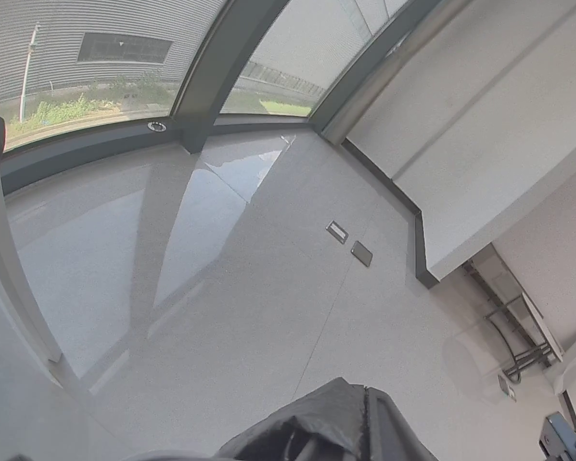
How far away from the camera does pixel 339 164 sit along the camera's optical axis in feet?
6.565

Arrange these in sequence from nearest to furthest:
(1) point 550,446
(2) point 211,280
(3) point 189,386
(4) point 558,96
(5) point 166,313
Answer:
(1) point 550,446 < (3) point 189,386 < (5) point 166,313 < (2) point 211,280 < (4) point 558,96

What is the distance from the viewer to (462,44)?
1628 millimetres

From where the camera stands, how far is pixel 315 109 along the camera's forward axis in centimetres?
217.4

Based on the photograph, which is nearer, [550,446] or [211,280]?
[550,446]

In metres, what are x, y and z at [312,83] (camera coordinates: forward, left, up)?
(1.774, -0.135, 1.118)

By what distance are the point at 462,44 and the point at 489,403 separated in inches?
113.77

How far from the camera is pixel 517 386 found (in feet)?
3.780

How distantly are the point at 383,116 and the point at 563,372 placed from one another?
404.9 cm

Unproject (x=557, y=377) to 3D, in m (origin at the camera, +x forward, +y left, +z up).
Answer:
(1.633, -3.485, -1.920)

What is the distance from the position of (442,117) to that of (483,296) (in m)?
1.943

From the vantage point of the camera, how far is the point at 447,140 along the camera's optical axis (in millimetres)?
1986

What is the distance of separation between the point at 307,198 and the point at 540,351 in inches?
83.77

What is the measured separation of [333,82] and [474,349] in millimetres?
2387

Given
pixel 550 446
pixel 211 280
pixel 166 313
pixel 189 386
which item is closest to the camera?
pixel 550 446

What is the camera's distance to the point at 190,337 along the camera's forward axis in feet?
1.766

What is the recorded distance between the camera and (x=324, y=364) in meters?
0.650

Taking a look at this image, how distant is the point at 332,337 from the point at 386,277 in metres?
0.594

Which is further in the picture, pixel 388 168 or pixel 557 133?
pixel 388 168

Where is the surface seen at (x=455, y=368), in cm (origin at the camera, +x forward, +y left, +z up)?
(94.7, -83.2, -71.1)

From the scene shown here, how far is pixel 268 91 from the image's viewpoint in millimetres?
1438

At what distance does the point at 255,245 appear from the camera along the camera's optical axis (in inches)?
33.77

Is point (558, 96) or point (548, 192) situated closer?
point (548, 192)
